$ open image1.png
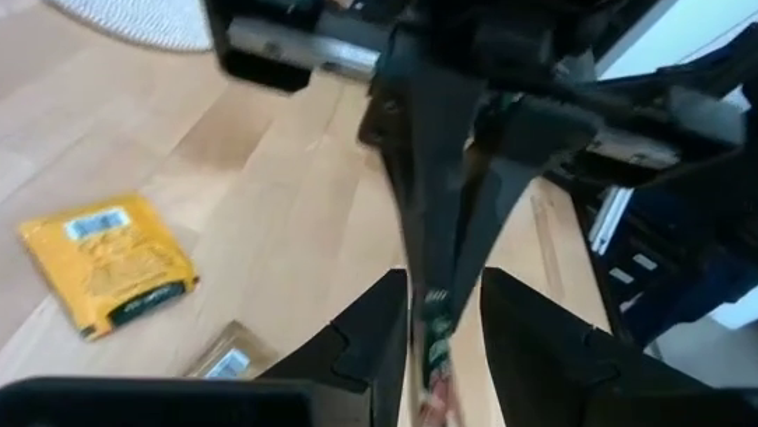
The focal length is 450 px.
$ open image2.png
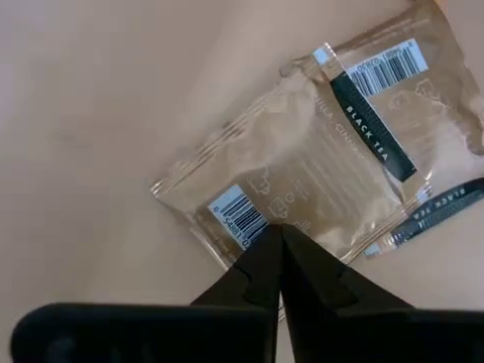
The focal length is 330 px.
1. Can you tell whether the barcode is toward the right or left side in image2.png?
Right
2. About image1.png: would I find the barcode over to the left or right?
Left
